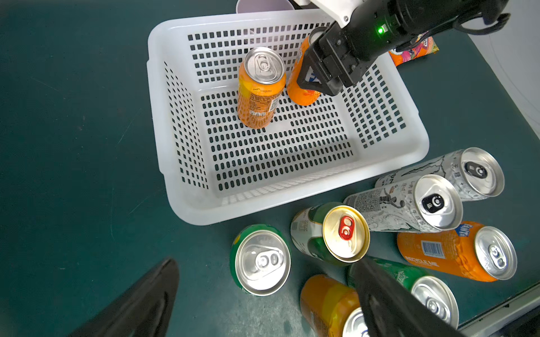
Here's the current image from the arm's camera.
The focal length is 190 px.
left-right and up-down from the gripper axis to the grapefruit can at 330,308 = right 0.07 m, down 0.13 m
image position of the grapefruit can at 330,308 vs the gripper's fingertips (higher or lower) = lower
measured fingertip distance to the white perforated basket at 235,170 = 0.23 m
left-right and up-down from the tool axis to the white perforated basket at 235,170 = left 0.05 m, down 0.07 m
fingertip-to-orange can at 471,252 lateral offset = right 0.24 m
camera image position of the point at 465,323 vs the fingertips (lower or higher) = lower
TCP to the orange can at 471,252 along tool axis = 0.09 m
